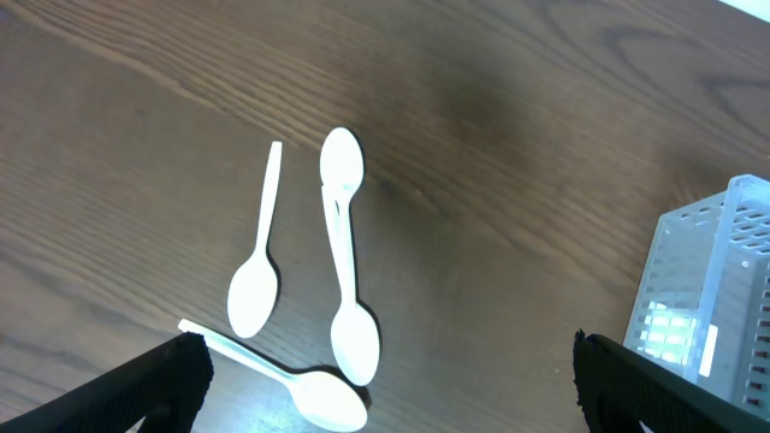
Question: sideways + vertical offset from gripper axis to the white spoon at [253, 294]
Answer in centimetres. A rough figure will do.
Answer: The gripper should go 11 centimetres left and 13 centimetres down.

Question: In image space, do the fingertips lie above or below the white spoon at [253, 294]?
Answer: The fingertips appear below the white spoon at [253, 294] in the image.

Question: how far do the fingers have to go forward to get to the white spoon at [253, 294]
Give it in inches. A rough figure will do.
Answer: Around 8 inches forward.

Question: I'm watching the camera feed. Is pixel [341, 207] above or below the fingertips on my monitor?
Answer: In the image, pixel [341, 207] is above the fingertips.

